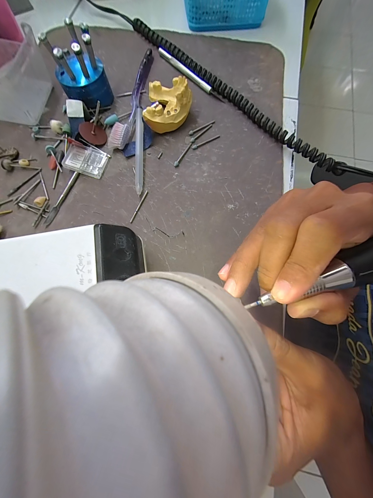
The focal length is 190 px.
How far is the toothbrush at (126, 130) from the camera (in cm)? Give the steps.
Edge pixels: (151, 50), (112, 149)
Physical size across the line of sight ≈ 14.9 cm
Size in pixels = √((151 − 112)² + (149 − 50)²) = 106 px
Depth = focal length × physical size ÷ size in pixels = 190 × 14.9 ÷ 106 = 26.7 cm
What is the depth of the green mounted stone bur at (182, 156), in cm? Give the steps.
Edge pixels: (191, 142), (174, 167)
Physical size across the line of sight ≈ 3.8 cm
Size in pixels = √((191 − 174)² + (167 − 142)²) = 30 px
Depth = focal length × physical size ÷ size in pixels = 190 × 3.8 ÷ 30 = 24.1 cm
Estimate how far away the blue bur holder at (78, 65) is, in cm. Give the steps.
Edge pixels: (65, 18), (106, 108)
Physical size across the line of sight ≈ 12.3 cm
Size in pixels = √((106 − 65)² + (108 − 18)²) = 99 px
Depth = focal length × physical size ÷ size in pixels = 190 × 12.3 ÷ 99 = 23.6 cm
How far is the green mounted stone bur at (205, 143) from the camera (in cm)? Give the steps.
Edge pixels: (191, 148), (220, 136)
Physical size across the line of sight ≈ 4.0 cm
Size in pixels = √((220 − 191)² + (148 − 136)²) = 31 px
Depth = focal length × physical size ÷ size in pixels = 190 × 4.0 ÷ 31 = 24.5 cm
